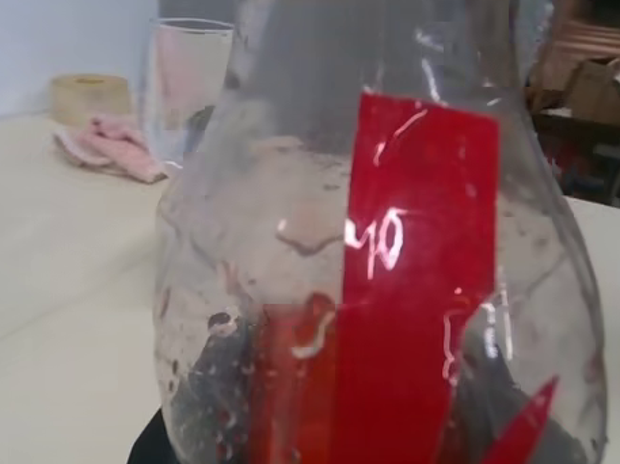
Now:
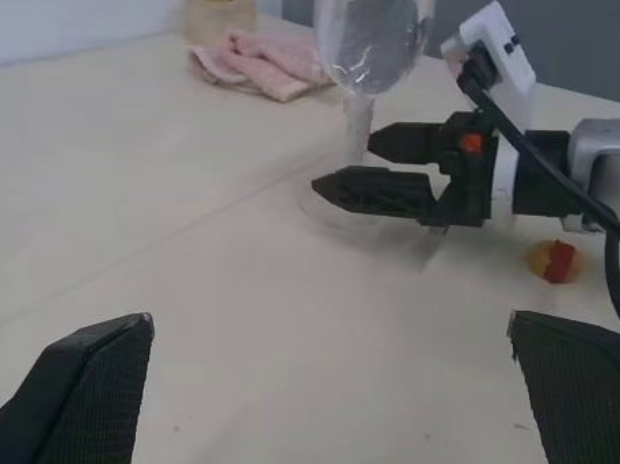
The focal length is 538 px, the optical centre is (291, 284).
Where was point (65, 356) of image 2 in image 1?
on the gripper
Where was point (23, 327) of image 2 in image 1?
out of view
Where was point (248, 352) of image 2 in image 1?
out of view
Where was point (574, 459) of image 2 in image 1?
on the gripper
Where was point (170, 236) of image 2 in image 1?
[5, 350]
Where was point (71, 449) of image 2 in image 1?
on the gripper
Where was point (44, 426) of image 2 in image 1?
on the gripper
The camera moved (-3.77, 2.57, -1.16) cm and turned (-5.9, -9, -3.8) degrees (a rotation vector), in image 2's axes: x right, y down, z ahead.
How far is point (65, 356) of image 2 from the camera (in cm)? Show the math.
Match in image 1: it moves with the camera, so can't triangulate
Depth ≈ 7.6 cm
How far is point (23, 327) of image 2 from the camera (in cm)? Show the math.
Match in image 1: out of view, so can't triangulate
Depth ≈ 26.6 cm
